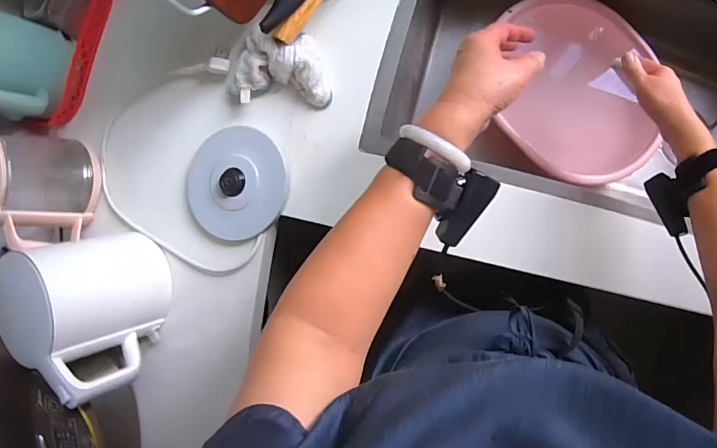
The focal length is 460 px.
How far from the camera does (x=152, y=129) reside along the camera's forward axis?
0.617 metres

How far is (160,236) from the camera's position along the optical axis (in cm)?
61.6

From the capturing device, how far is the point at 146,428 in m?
0.612

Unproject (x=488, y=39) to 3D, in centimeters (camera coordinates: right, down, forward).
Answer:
(10.8, -16.4, 36.4)

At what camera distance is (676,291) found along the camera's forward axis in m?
0.470

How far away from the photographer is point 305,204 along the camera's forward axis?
1.883 ft

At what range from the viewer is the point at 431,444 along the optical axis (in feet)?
0.687

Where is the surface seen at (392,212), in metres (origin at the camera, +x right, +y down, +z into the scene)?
(0.025, -0.008, 0.343)

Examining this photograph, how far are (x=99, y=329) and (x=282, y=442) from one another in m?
0.594

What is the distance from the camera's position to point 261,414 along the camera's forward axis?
0.792ft

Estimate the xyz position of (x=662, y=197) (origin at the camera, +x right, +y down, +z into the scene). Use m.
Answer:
(0.309, -0.032, 0.390)

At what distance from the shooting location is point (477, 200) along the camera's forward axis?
0.383 meters

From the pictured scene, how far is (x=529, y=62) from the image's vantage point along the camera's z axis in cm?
36.4

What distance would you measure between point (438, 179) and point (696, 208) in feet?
0.833
